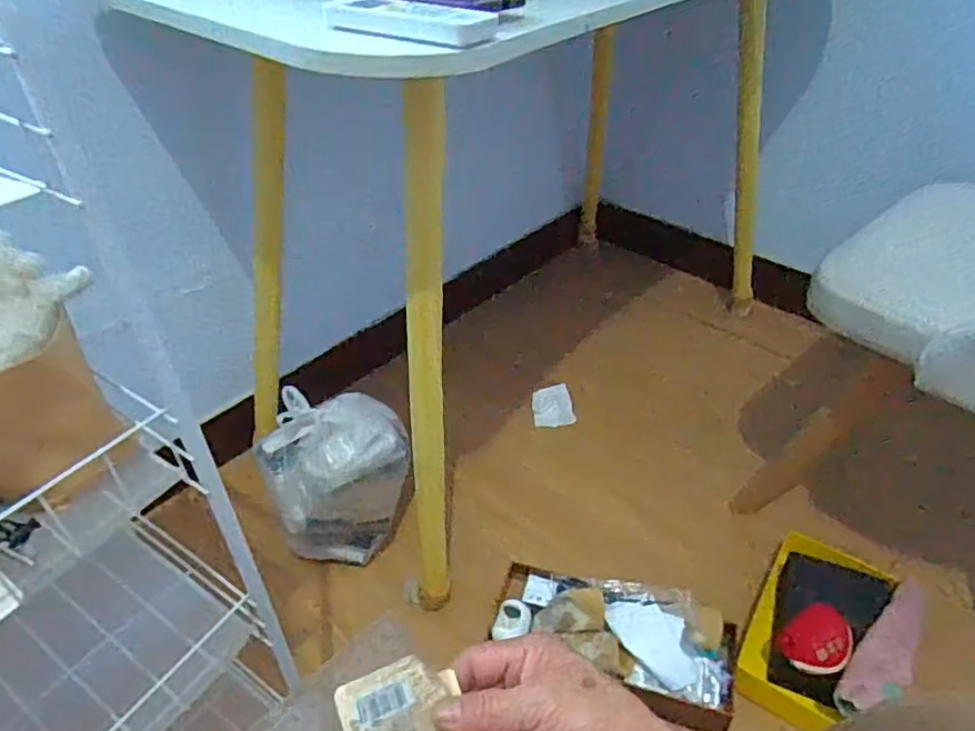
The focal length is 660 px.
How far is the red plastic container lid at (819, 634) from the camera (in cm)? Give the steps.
Edges: (776, 639), (854, 639)
True size ≈ 9.0 cm
Apparent size = 854 − 776 = 78 px
Distance from the camera = focal length × true size / apparent size = 660 × 9.0 / 78 = 76.2 cm
